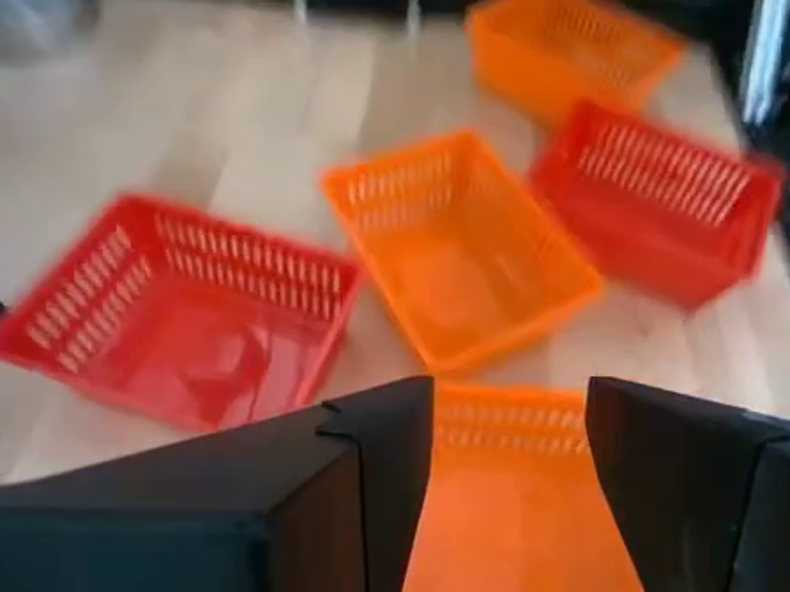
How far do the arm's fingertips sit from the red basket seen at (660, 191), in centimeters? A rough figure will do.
38 centimeters
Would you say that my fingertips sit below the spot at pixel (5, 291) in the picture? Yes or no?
Yes
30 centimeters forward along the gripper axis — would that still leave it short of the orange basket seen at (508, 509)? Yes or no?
No
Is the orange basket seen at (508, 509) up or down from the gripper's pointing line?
Down
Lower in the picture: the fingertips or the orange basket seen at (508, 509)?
The orange basket seen at (508, 509)
